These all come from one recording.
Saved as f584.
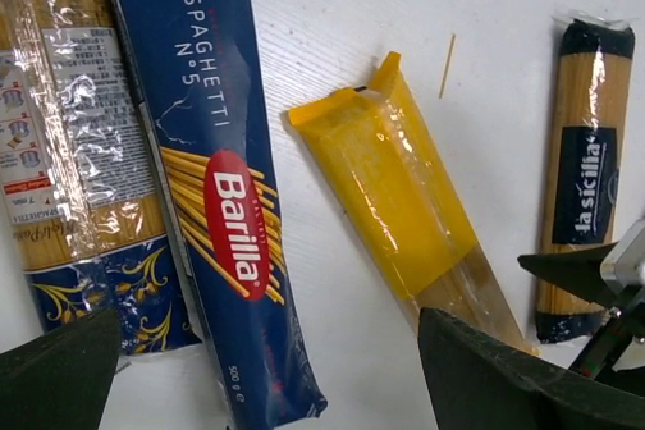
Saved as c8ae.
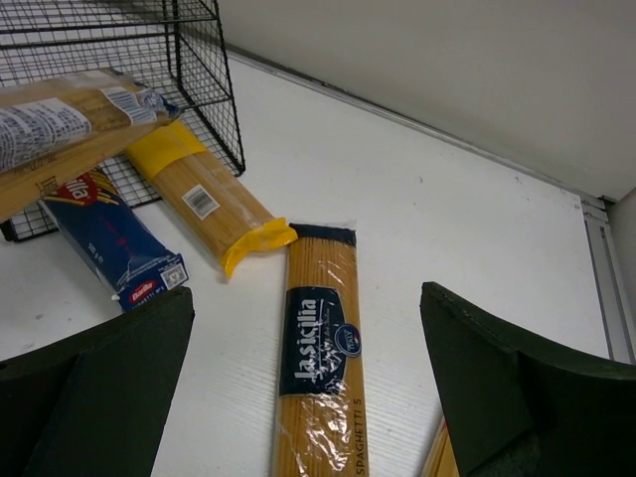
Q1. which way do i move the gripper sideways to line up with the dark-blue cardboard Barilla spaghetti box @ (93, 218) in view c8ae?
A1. left

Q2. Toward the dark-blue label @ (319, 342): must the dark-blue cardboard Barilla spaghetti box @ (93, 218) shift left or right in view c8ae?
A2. right

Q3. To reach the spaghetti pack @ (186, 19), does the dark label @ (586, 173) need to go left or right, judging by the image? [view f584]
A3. left

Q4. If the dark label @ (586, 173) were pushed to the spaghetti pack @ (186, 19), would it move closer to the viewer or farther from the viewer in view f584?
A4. closer

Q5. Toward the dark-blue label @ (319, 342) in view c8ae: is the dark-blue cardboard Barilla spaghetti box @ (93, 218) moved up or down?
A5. down

